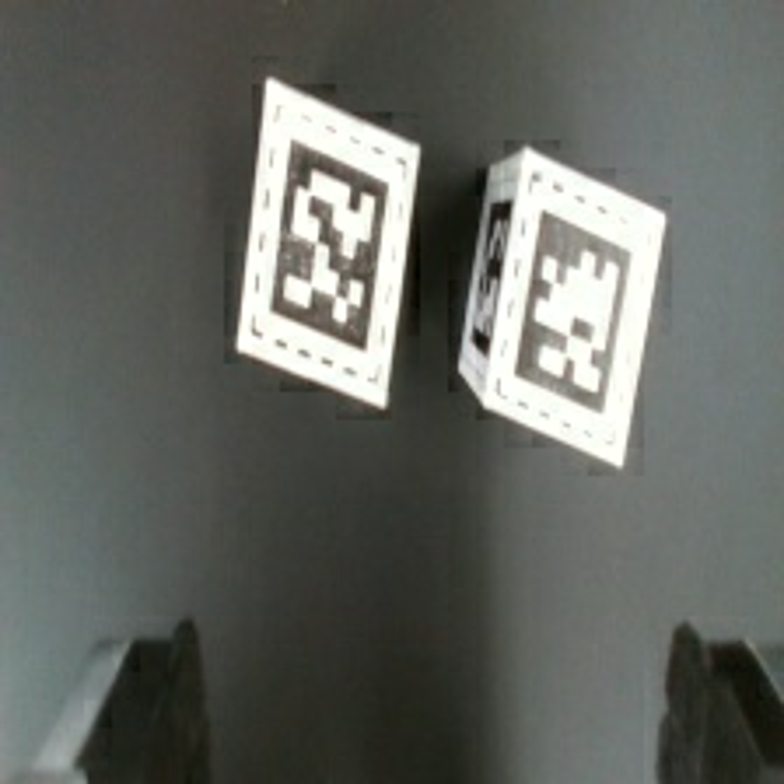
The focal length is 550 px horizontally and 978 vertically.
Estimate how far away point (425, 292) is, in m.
0.143
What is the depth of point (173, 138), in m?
0.136
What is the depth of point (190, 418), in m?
0.142
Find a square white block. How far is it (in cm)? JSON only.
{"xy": [334, 190], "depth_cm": 10.9}
